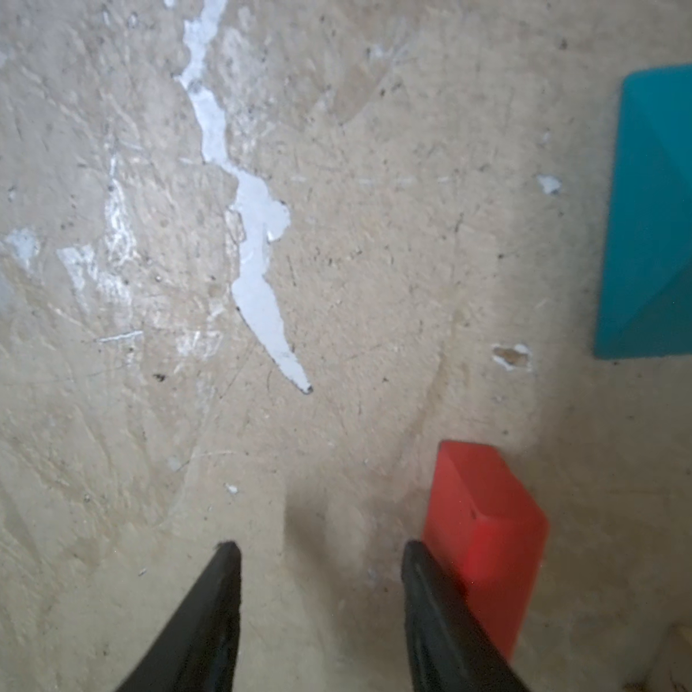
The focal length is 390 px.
Query: To grab the red block at (480, 540), should the gripper move toward the right or left side of the image?
Options: right | left
Result: right
Query: Does the red block at (480, 540) appear somewhere other than left of the photo's centre?
Options: yes | no
Result: yes
